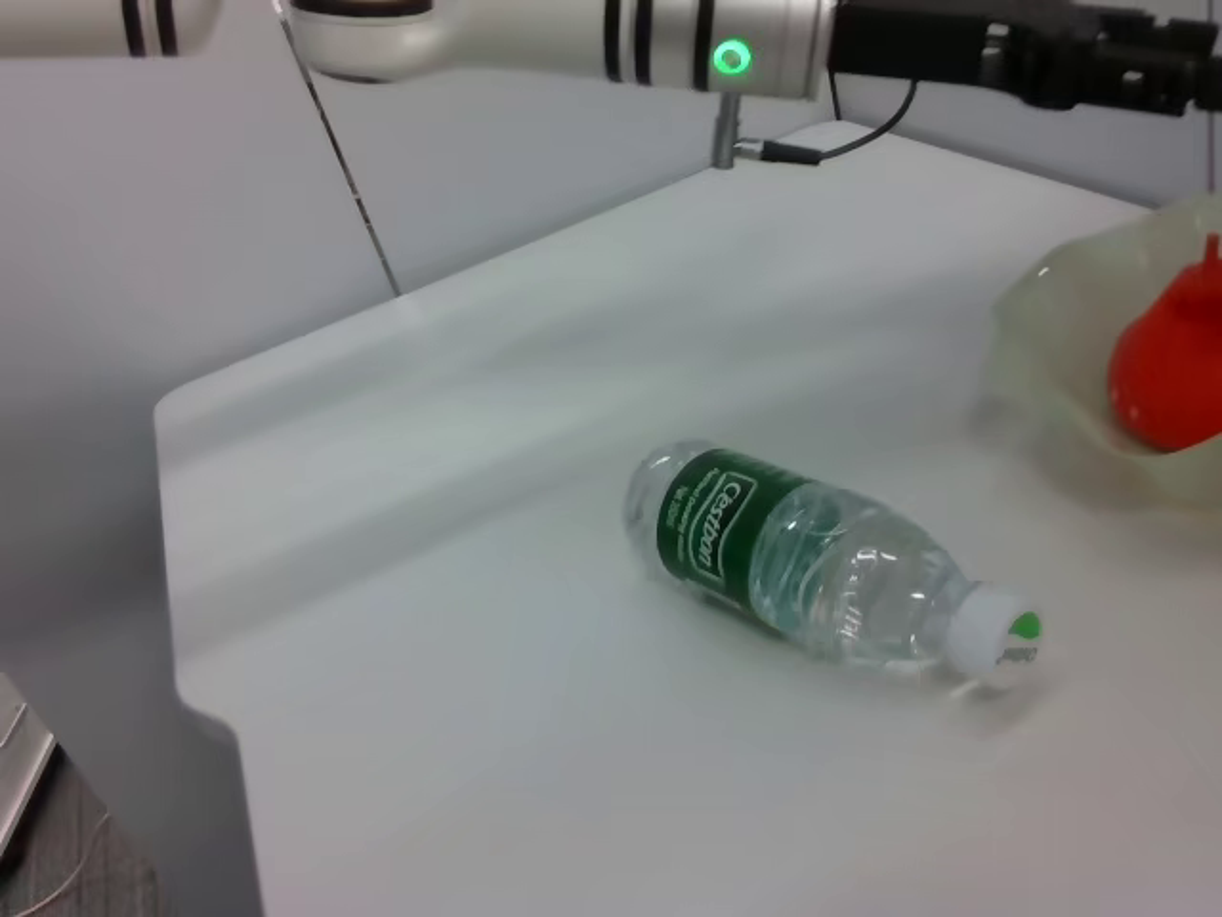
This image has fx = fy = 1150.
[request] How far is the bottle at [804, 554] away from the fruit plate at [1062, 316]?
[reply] 20.6 centimeters
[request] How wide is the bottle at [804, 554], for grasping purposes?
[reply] 6.1 centimeters
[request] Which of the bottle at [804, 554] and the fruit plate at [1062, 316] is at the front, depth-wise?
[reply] The bottle
